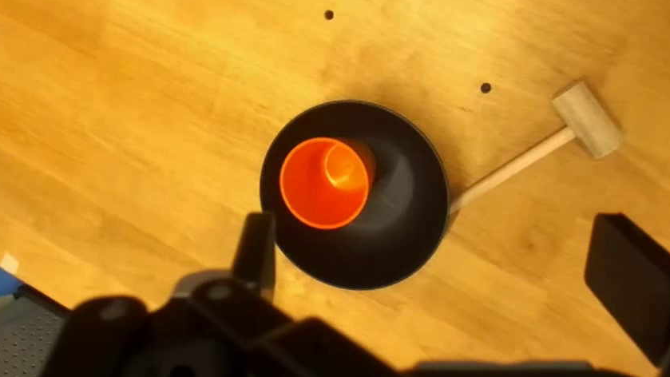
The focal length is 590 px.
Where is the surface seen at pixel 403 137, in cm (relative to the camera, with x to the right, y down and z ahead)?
(6.2, -4.6, 53.3)

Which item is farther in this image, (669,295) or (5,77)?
(5,77)

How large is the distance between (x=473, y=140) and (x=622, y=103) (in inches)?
4.97

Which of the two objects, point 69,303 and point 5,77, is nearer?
point 5,77

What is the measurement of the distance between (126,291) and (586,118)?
1.737 feet

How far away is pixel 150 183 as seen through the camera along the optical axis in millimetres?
648

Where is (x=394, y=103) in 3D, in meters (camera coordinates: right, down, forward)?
(0.056, -0.080, 0.551)

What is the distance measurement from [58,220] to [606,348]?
608 millimetres

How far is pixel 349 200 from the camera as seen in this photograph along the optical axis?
535 mm

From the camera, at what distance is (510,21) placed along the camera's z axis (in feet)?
1.659

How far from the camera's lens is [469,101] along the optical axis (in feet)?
1.742

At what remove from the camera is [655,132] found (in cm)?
49.5

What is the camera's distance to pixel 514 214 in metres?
0.544

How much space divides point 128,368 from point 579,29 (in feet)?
1.603

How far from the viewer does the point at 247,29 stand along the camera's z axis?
0.574m

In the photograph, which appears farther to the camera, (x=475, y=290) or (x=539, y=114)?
(x=475, y=290)

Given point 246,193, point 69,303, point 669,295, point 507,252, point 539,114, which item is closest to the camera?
point 669,295

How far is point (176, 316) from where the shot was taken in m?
0.114

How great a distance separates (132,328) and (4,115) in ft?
2.262

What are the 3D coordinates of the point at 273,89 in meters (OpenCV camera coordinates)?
(-0.061, -0.099, 0.581)

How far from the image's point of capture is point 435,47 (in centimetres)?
52.8

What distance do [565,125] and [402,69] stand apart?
5.95 inches

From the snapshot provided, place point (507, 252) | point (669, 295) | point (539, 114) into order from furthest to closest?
point (507, 252) > point (539, 114) > point (669, 295)
